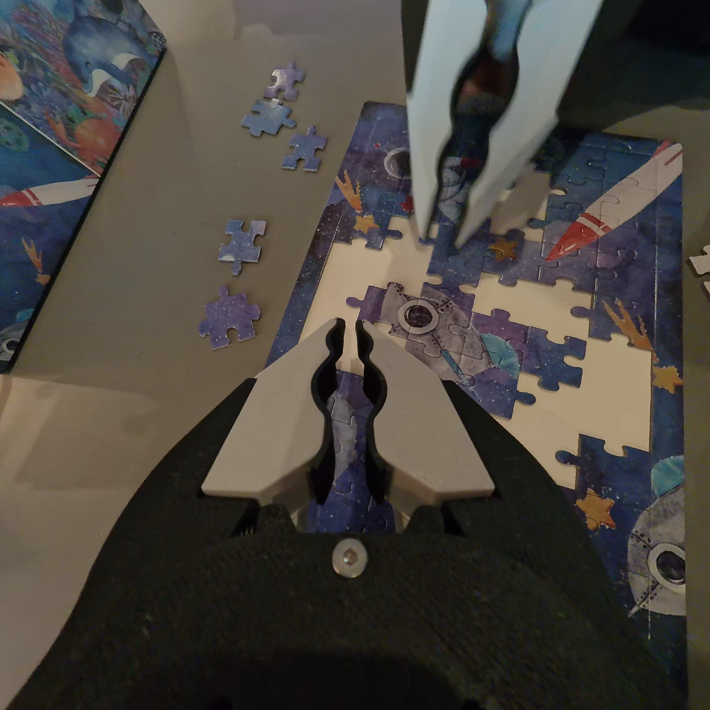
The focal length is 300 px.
The z-distance from the camera to the spot at (9, 351) is 17.8 cm.
The distance from the spot at (422, 241) to the spot at (674, 168) is 16.9 cm.
The spot at (693, 300) has a depth from the camera of 16.6 cm.
